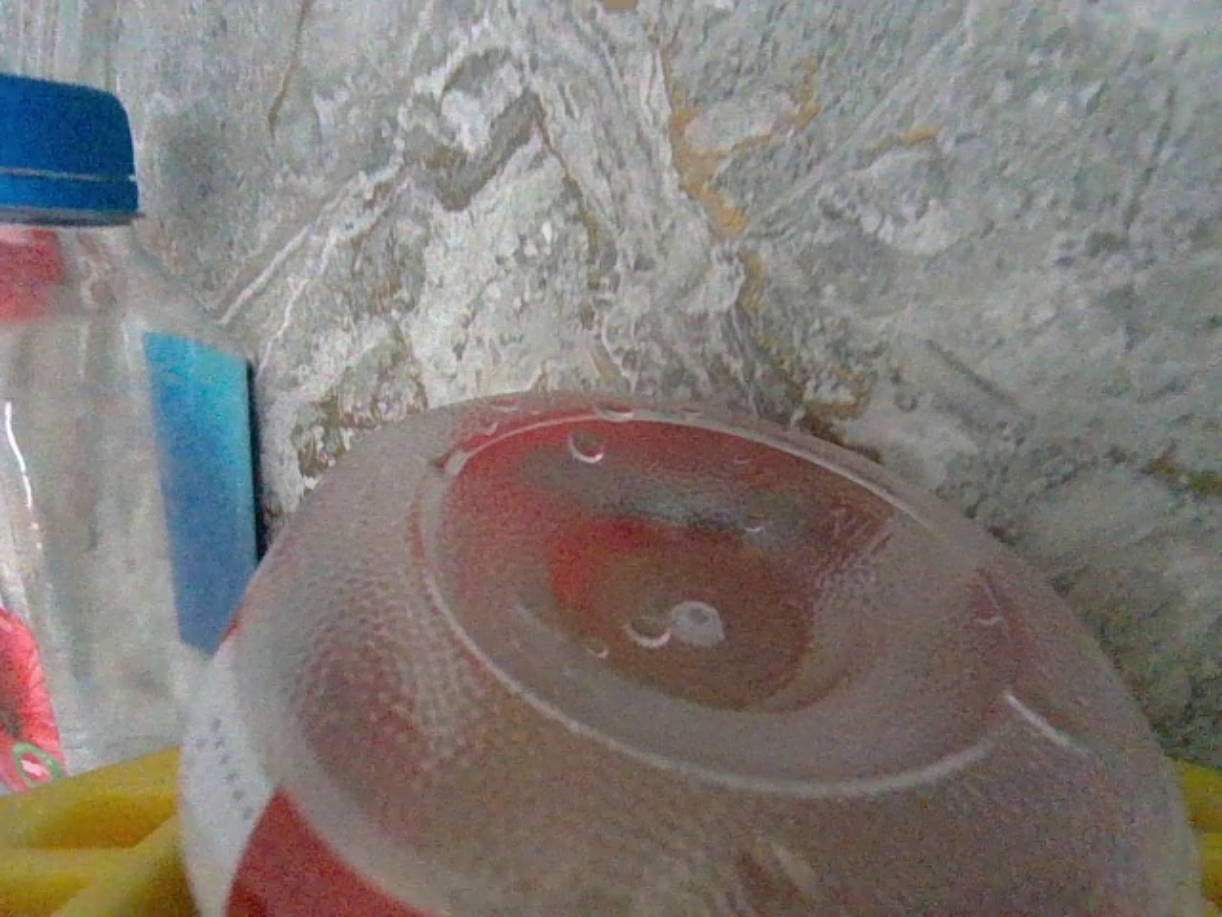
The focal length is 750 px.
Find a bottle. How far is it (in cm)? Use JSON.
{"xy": [569, 654], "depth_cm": 6.0}
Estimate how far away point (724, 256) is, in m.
0.096
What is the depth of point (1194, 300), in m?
0.069
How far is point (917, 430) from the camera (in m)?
0.087
